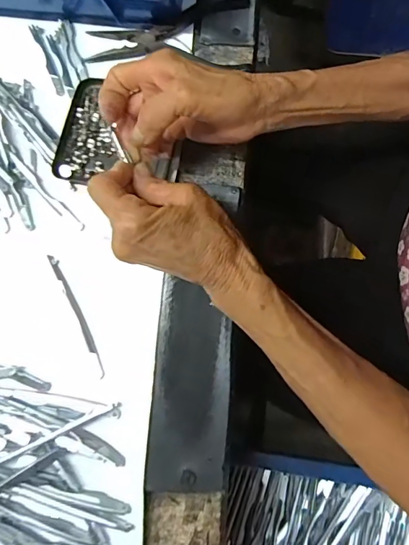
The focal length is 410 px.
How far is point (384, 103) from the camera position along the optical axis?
0.29m

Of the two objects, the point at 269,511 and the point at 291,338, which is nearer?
the point at 291,338

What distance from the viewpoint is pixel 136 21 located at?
1.224 ft

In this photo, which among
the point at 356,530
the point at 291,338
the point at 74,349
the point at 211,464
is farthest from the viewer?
the point at 356,530

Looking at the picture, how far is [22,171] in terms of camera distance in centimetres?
37.6

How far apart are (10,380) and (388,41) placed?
1.07 metres

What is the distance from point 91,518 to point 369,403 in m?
0.20

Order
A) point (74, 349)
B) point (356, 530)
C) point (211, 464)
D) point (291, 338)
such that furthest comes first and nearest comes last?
point (356, 530)
point (74, 349)
point (211, 464)
point (291, 338)

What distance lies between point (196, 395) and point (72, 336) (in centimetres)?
10.9

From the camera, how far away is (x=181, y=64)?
257 mm

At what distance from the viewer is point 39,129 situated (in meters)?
0.38

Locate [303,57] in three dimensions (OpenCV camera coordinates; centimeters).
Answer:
(29.3, -64.9, 109.3)

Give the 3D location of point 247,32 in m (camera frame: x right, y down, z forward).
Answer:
(0.039, -0.232, 0.353)

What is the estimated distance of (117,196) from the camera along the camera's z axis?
0.861 ft

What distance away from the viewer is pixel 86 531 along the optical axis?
0.35 m

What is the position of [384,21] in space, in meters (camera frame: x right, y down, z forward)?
(0.463, -0.654, 0.891)

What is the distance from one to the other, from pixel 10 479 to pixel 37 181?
215mm

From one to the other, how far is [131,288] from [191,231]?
110 millimetres

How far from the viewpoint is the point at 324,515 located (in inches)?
17.76

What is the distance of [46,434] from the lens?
0.35 m

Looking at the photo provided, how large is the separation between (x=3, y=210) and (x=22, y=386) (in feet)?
0.46

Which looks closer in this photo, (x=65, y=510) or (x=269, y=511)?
(x=65, y=510)
